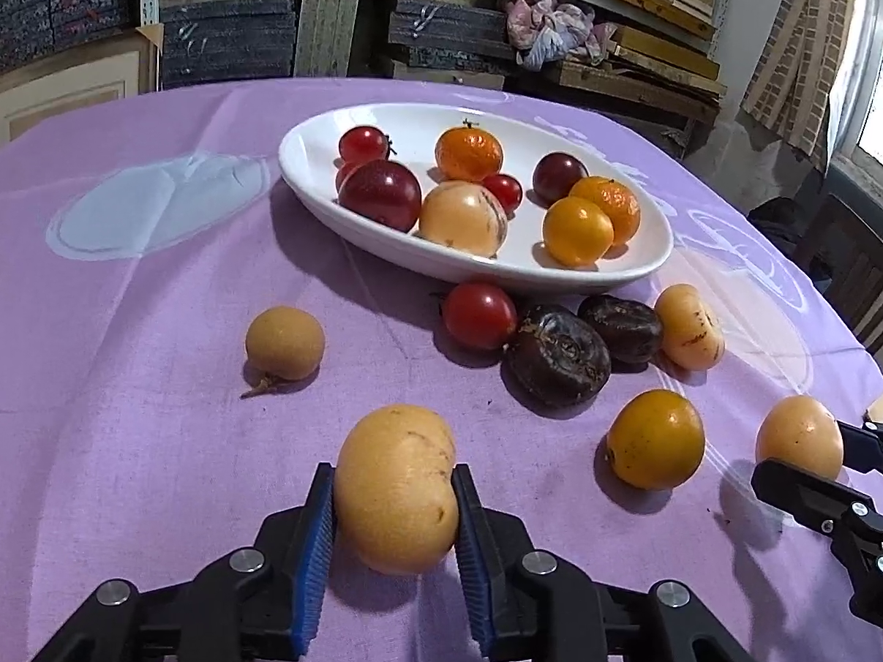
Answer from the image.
Operator: Find the true width of the red tomato seen at 479,314. Report lengths in centimetres. Digits only.
Robot: 3.1
Operator: What's the straight distance from the red tomato seen at 479,314 over to the small yellow fruit seen at 658,433, in centimetres? Digits only.
Robot: 8.3
Operator: Is the white plate nearer to the camera than the red tomato seen at 479,314, or the other way round?
Robot: red tomato
Operator: Depth of the small yellow fruit seen at 658,433 from the viewer, in centimetres? Digits only.
Robot: 13.5
